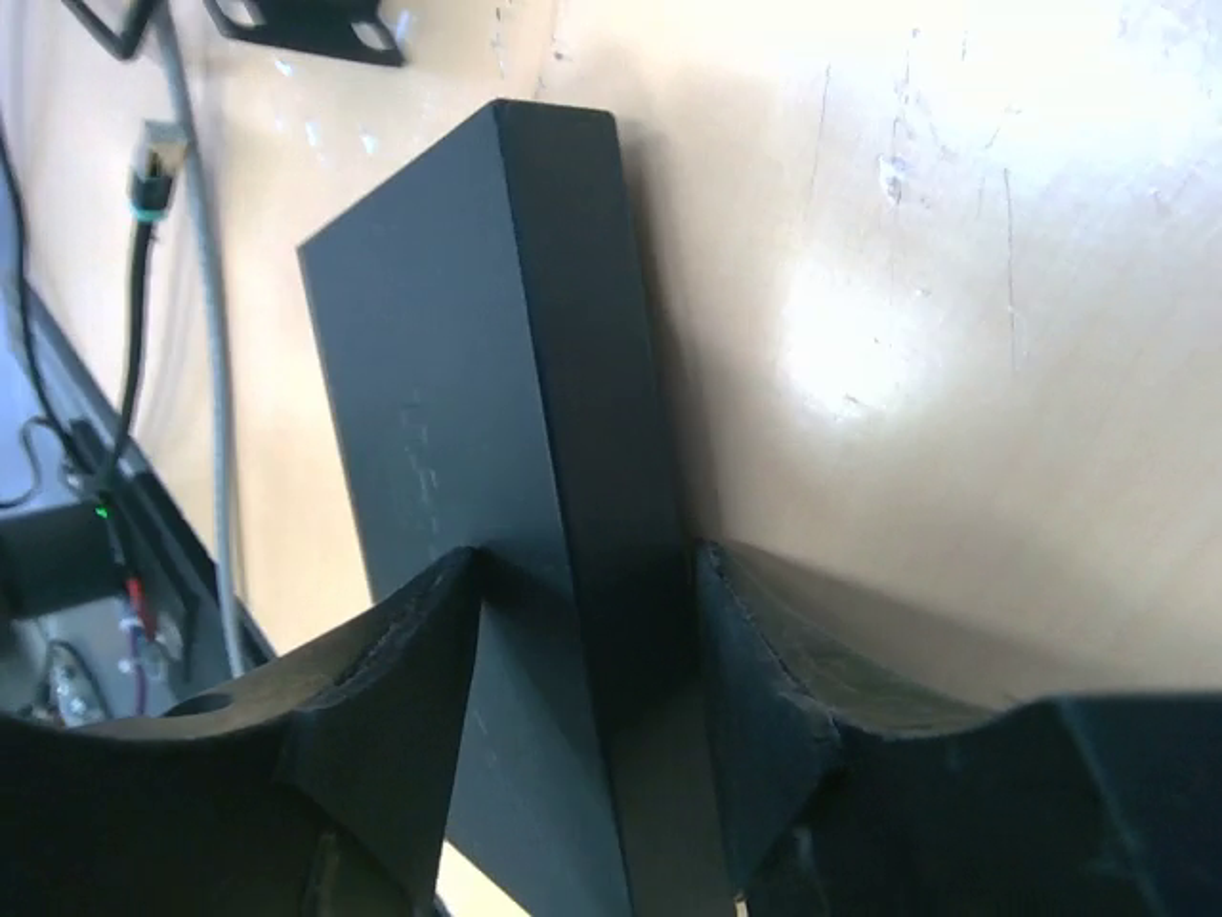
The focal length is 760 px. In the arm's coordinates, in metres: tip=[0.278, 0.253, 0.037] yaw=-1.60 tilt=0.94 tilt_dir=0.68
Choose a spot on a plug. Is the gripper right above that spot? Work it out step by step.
Plug: at (163, 142)
Spot straight below the gripper: (588, 561)
Gap right in the image ≈ -0.209 m
Gap up in the image ≈ 0.107 m
Image right, in the arm's axes = (cos(yaw), sin(yaw)) = (cos(-1.60), sin(-1.60)) = (-0.029, -1.000)
Image up, in the arm's axes = (-sin(yaw), cos(yaw)) = (1.000, -0.029)
Move = gap right · image right + gap up · image up = -0.209 · (-0.029, -1.000) + 0.107 · (1.000, -0.029) = (0.113, 0.206) m
New position = tip + move = (0.278, 0.253) + (0.113, 0.206) = (0.391, 0.459) m
Distance to move = √(0.113² + 0.206²) = 0.235 m
Lined up (within 0.02 m)? 0.235 ≥ 0.02, so no
